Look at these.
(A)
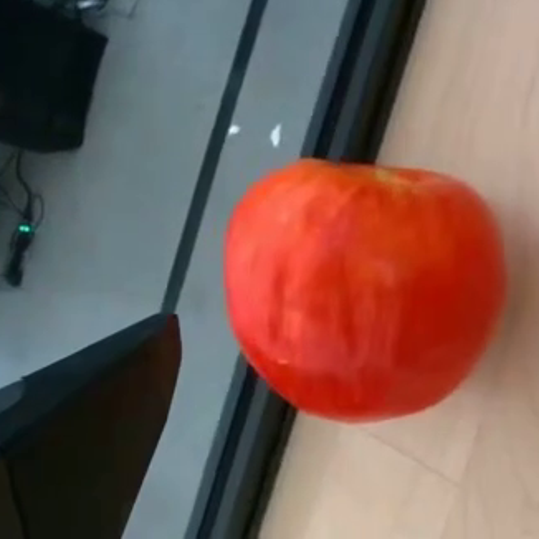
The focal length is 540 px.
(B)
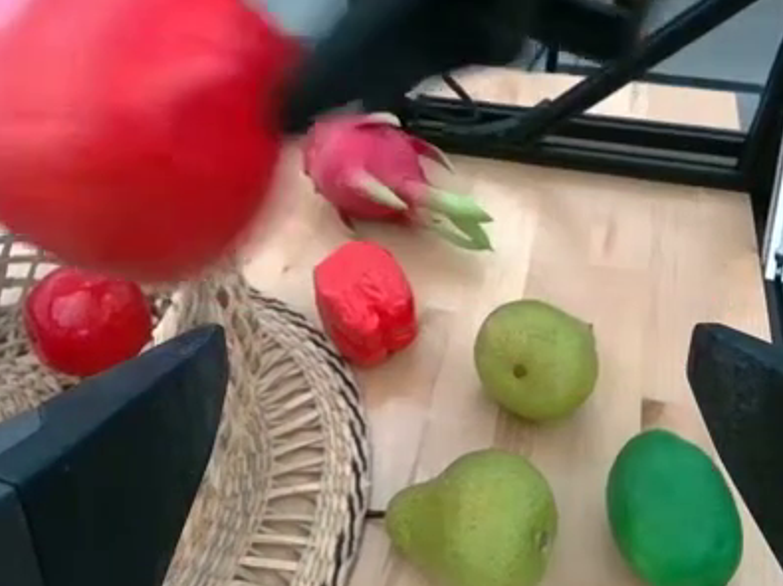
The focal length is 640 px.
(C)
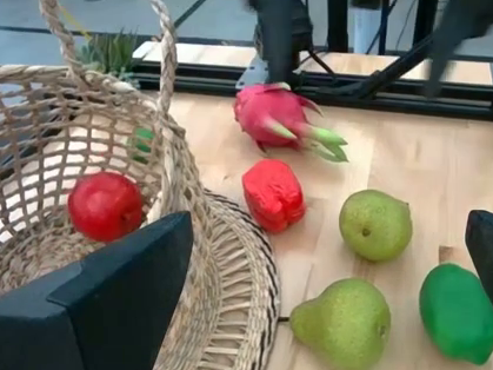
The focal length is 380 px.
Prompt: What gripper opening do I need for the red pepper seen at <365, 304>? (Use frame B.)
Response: Around 6.6 centimeters across.

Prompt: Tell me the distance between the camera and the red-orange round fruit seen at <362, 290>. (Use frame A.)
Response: Roughly 11.5 centimeters from the viewpoint.

